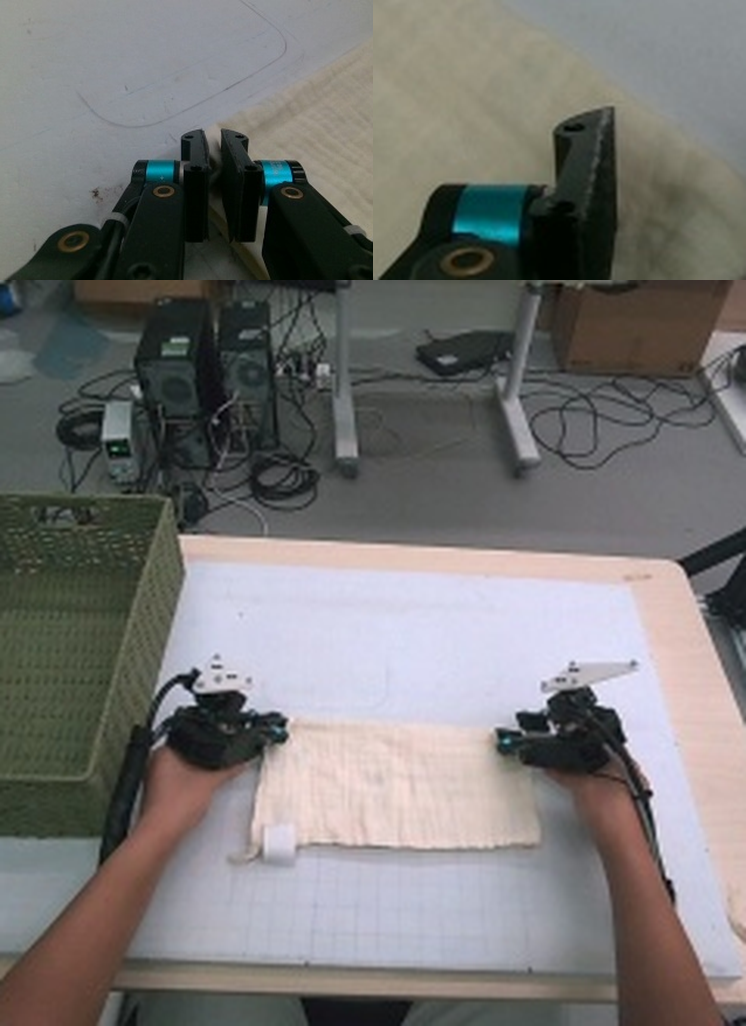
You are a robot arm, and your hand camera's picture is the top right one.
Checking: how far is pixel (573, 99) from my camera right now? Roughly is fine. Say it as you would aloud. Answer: eleven centimetres
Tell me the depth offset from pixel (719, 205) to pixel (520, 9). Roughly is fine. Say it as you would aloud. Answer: five centimetres
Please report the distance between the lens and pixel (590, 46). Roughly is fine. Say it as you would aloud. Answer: thirteen centimetres
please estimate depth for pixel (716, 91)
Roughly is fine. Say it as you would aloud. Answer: twelve centimetres
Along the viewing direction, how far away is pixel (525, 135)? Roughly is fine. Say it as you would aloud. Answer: eleven centimetres
